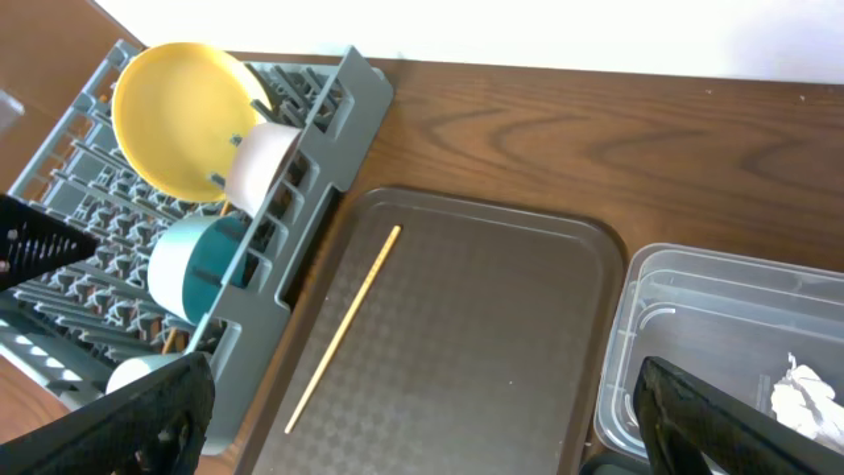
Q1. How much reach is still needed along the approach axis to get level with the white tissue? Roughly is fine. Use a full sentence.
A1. The fingertips would draw even with the white tissue after a forward move of 142mm.

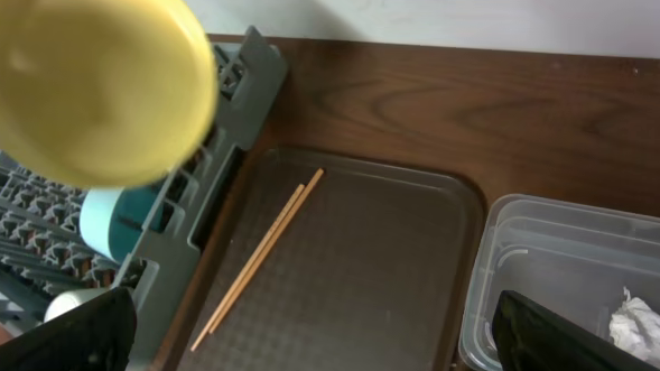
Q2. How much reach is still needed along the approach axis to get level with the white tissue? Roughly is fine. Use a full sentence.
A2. The fingertips would draw even with the white tissue after a forward move of 142mm.

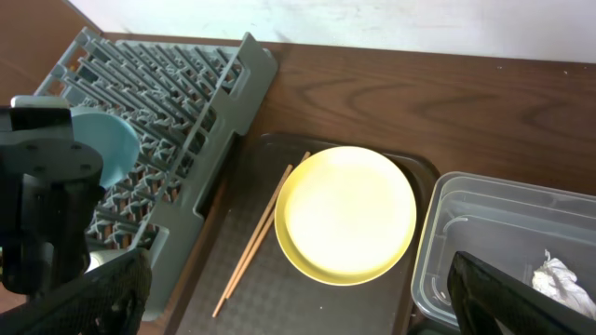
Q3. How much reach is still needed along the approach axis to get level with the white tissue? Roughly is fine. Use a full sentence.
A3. The fingertips would draw even with the white tissue after a forward move of 150mm.

